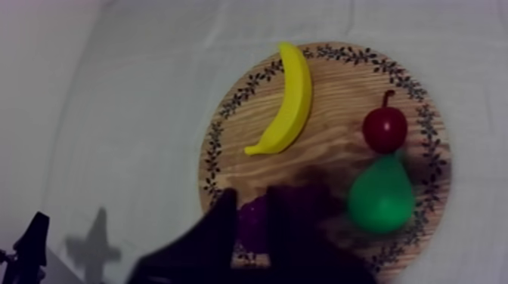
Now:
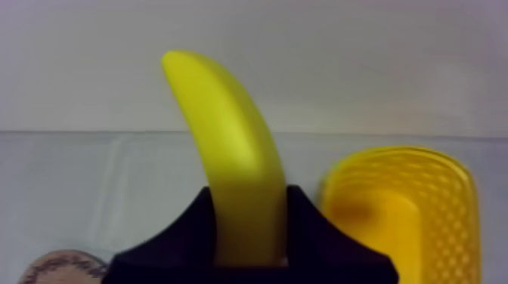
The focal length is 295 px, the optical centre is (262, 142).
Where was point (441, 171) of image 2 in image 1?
out of view
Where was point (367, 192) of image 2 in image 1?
out of view
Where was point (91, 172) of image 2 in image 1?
out of view
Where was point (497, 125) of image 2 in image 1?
out of view
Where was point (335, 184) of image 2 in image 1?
out of view
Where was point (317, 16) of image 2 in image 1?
out of view
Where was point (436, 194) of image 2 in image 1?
out of view
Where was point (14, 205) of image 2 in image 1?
[195, 35]
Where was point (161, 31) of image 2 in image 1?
out of view
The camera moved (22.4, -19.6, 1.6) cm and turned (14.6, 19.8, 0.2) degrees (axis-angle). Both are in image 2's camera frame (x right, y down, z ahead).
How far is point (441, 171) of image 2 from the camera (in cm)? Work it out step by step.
In image 1: out of view, so can't triangulate
Depth ≈ 30.7 cm
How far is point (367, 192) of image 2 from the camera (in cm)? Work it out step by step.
In image 1: out of view, so can't triangulate
Depth ≈ 36.9 cm
